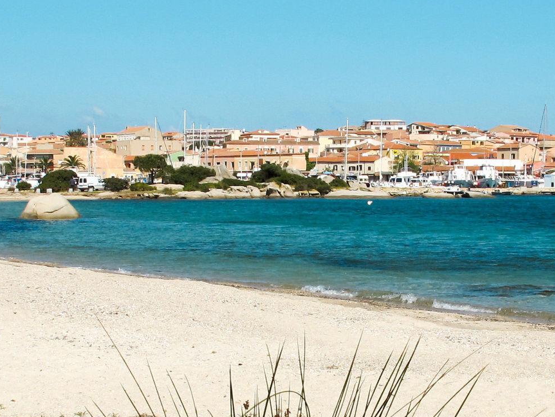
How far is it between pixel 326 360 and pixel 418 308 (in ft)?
20.6

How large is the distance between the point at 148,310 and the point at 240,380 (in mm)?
5693

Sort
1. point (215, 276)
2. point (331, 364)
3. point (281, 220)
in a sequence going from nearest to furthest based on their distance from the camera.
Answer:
point (331, 364)
point (215, 276)
point (281, 220)

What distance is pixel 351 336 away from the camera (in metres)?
11.3

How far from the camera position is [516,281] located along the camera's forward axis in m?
20.0

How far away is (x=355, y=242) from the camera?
32.5 meters

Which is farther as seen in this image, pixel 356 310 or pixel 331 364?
pixel 356 310

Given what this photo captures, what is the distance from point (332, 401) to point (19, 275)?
12452 millimetres

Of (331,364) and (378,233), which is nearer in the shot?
(331,364)

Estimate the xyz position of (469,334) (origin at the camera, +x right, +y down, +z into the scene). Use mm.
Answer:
(2638, 1721, 11739)

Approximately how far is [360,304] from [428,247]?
14946 mm

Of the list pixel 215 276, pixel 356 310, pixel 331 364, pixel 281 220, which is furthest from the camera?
pixel 281 220

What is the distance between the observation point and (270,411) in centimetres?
658

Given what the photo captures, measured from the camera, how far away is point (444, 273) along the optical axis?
70.4 ft

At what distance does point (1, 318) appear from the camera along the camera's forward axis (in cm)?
1177

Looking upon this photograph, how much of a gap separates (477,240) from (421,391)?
27.1m

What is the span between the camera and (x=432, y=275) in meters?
21.2

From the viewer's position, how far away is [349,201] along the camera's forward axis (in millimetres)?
79940

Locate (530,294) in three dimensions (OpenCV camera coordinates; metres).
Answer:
(5.29, 1.78, 17.71)

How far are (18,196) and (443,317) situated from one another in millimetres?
68786

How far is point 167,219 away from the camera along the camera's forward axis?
5029 centimetres

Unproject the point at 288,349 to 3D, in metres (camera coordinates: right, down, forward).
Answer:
(0.13, 1.63, 10.01)

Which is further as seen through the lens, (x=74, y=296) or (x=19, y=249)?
(x=19, y=249)
